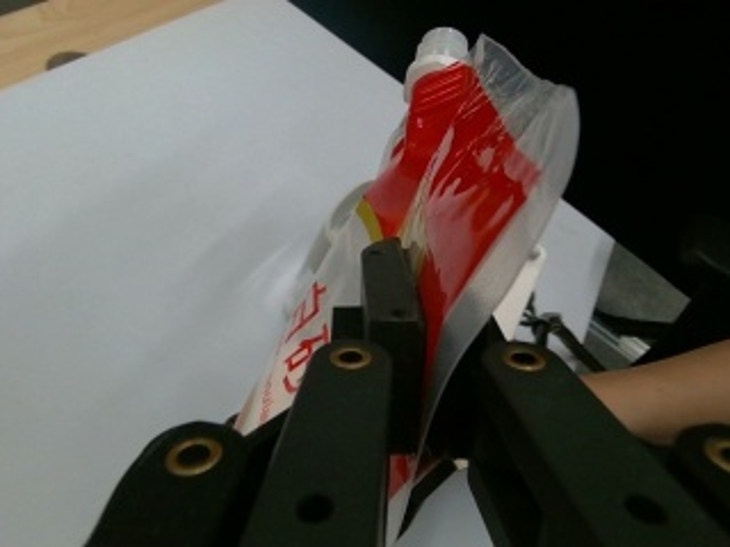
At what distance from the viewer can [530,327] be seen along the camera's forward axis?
0.443m

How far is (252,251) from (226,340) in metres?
0.077

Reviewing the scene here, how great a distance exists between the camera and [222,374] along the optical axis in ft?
1.052

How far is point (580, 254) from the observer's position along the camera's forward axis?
0.522m

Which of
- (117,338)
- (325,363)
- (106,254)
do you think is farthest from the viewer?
(106,254)

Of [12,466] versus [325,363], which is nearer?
[325,363]

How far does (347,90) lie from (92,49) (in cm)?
24.6

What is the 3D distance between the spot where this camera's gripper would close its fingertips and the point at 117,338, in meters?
0.258

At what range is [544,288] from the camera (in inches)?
18.71

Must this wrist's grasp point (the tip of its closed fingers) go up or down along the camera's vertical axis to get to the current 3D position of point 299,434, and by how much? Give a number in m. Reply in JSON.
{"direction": "down", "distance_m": 0.017}

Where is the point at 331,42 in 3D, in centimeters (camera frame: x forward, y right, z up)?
(56.0, -3.8, 26.3)

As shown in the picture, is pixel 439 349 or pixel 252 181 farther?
pixel 252 181

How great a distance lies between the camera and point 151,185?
0.375 m

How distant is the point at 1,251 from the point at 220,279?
0.136m

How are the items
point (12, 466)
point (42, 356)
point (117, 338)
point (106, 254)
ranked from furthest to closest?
1. point (106, 254)
2. point (117, 338)
3. point (42, 356)
4. point (12, 466)

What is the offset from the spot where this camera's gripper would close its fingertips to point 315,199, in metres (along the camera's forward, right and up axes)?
(0.318, -0.050, 0.066)

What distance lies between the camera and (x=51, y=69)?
42.1 centimetres

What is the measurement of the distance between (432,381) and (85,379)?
274 mm

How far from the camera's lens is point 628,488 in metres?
0.051

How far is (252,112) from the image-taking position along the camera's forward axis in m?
0.456

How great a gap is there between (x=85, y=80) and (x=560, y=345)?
46.6 centimetres

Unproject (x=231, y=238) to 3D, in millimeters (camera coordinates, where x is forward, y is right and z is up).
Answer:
(378, -102, 27)

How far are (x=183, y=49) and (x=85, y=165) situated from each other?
17.2 centimetres

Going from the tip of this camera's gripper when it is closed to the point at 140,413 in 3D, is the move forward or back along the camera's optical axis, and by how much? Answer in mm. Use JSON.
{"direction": "forward", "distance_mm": 179}

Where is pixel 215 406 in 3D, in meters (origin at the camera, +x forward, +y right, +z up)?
(0.309, -0.094, -0.084)

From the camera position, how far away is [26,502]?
0.248 m

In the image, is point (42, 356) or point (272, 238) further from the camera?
point (272, 238)
